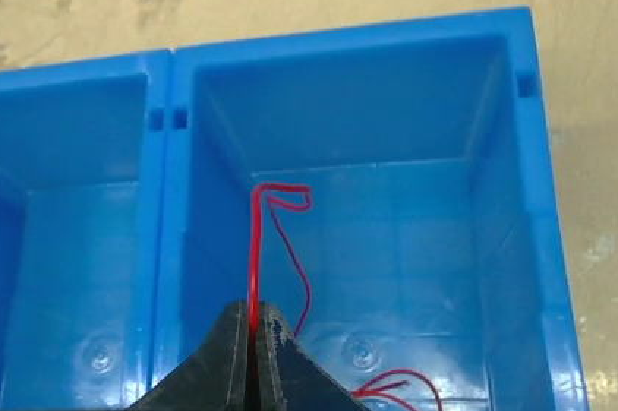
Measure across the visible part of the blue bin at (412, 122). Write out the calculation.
Actual span ~ 14.8 cm
Edge pixels: (161, 262), (557, 216)
Apparent span = sqrt((557 - 161)**2 + (262 - 216)**2) = 399 px
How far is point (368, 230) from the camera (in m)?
0.33
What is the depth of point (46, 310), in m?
0.35
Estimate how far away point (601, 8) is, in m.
0.34
